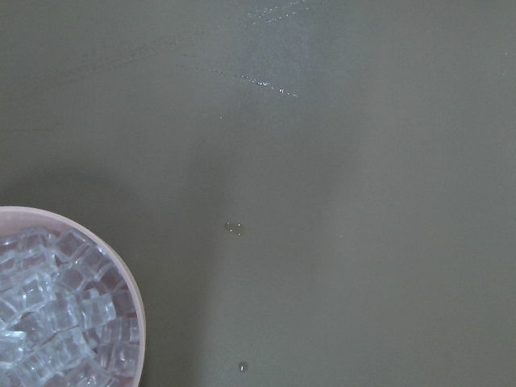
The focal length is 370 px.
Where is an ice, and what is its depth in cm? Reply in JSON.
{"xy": [11, 340], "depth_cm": 29.1}
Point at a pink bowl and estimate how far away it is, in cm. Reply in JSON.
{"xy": [14, 218], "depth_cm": 29.3}
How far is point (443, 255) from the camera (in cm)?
38.6
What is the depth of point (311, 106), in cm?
39.6
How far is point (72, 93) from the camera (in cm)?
38.2
